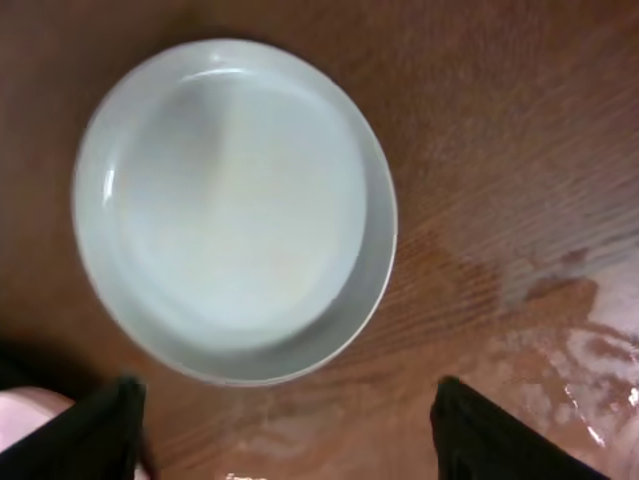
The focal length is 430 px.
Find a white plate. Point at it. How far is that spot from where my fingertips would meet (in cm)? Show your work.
Where the fingertips would meet: pixel (284, 397), depth ~ 9.5 cm
White plate: pixel (230, 147), depth ~ 24.6 cm
Ahead = object depth - fingertip depth = 24.6 - 9.5 = 15.1 cm
Right of the fingertips ~ -3.1 cm
Down from the fingertips ~ -8.7 cm
Distance = sqrt(ahead**2 + right**2 + down**2) = sqrt(15.1**2 + (-3.1)**2 + (-8.7)**2) = 17.7 cm
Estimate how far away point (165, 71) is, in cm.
24.1
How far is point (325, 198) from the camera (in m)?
0.24
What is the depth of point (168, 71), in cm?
24.1
